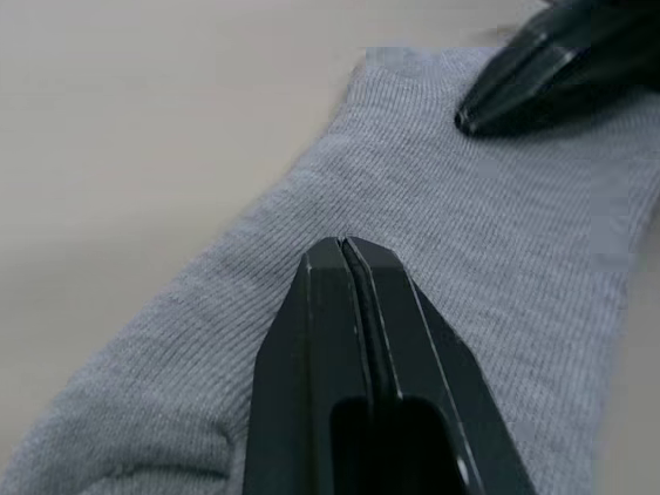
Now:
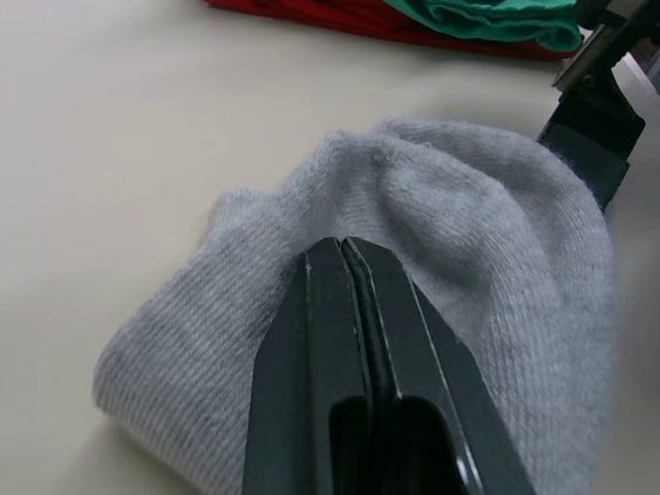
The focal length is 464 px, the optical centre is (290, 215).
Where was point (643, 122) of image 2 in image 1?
out of view
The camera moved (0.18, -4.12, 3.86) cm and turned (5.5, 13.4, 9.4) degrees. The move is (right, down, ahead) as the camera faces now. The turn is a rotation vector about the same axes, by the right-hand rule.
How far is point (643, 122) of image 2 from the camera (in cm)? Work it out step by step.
Same point in image 1: out of view, so can't triangulate
Depth ≈ 16.5 cm
